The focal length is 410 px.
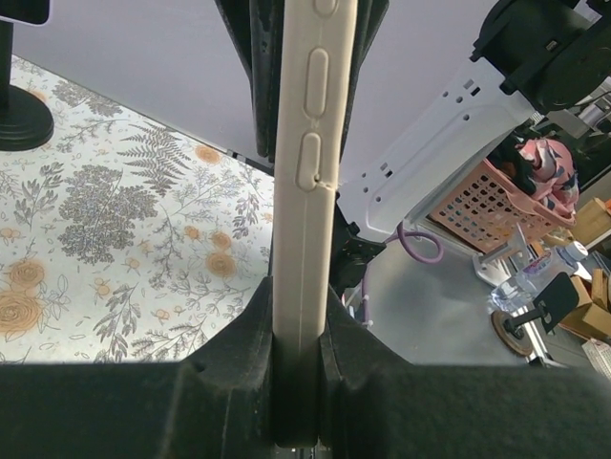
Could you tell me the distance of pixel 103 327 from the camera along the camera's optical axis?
1.258ft

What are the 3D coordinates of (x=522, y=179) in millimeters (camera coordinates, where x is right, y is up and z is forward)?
(429, 99, 807)

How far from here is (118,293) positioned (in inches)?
16.36

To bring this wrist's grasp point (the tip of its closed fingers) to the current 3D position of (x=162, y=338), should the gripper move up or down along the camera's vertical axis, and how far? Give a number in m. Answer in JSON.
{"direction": "down", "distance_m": 0.089}

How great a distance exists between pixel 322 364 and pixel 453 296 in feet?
2.38

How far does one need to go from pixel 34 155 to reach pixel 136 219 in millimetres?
136

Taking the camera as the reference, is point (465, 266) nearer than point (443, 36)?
No

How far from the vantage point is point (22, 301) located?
1.185 feet

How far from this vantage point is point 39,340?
1.139ft

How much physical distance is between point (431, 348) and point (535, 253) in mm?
429

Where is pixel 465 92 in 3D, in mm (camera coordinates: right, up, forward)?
(141, 120, 360)

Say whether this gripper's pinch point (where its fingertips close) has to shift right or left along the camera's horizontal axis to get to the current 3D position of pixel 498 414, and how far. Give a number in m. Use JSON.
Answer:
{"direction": "right", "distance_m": 0.017}

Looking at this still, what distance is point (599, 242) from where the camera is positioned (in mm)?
3744

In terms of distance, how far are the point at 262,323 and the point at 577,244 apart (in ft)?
2.66

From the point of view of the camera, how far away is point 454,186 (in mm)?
806

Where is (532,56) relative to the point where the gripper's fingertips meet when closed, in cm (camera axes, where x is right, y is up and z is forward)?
(18.2, 15.7, 17.4)

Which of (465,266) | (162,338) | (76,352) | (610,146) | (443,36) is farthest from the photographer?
(610,146)

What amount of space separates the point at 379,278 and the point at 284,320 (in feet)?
1.94

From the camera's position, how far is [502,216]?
2.798ft

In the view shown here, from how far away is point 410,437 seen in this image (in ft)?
0.10

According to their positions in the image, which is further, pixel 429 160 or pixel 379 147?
pixel 379 147

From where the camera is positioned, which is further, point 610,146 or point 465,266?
point 610,146

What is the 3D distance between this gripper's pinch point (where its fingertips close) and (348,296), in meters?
0.45

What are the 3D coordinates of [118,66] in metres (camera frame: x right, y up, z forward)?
(-0.301, 0.263, 0.661)

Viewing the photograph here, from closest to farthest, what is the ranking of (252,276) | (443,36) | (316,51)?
1. (316,51)
2. (252,276)
3. (443,36)

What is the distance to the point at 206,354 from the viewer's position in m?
0.08

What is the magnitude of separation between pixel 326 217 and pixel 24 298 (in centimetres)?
38.5
